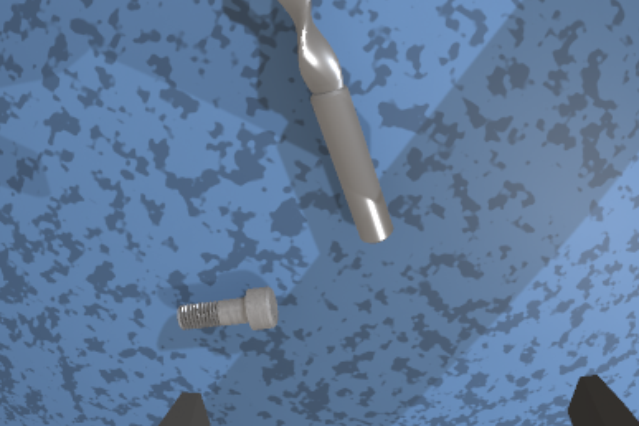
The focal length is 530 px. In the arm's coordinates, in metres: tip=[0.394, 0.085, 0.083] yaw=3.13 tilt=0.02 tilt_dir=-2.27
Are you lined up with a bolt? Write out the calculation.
Bolt: at (231, 311)
Where the gripper would land: (375, 255)
Error right in the image ≈ -0.053 m
Error up in the image ≈ -0.016 m
Image right, in the arm's axes = (cos(yaw), sin(yaw)) = (cos(3.13), sin(3.13)) = (-1.000, 0.012)
Image up, in the arm's axes = (-sin(yaw), cos(yaw)) = (-0.012, -1.000)
Move = error right × image right + error up × image up = -0.053 × (-1.000, 0.012) + (-0.016) × (-0.012, -1.000) = (0.053, 0.015) m
New position = tip + move = (0.394, 0.085) + (0.053, 0.015) = (0.447, 0.100) m
Distance to move = √(0.053² + 0.015²) = 0.055 m
Lined up (within 0.02 m)? 0.055 ≥ 0.02, so no
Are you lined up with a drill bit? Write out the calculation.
Drill bit: at (319, 68)
Where the gripper would land: (375, 255)
Error right in the image ≈ -0.016 m
Error up in the image ≈ 0.070 m
Image right, in the arm's axes = (cos(yaw), sin(yaw)) = (cos(3.13), sin(3.13)) = (-1.000, 0.012)
Image up, in the arm's axes = (-sin(yaw), cos(yaw)) = (-0.012, -1.000)
Move = error right × image right + error up × image up = -0.016 × (-1.000, 0.012) + 0.070 × (-0.012, -1.000) = (0.015, -0.070) m
New position = tip + move = (0.394, 0.085) + (0.015, -0.070) = (0.409, 0.015) m
Distance to move = √(0.015² + (-0.070)²) = 0.072 m
Lined up (within 0.02 m)? 0.072 ≥ 0.02, so no
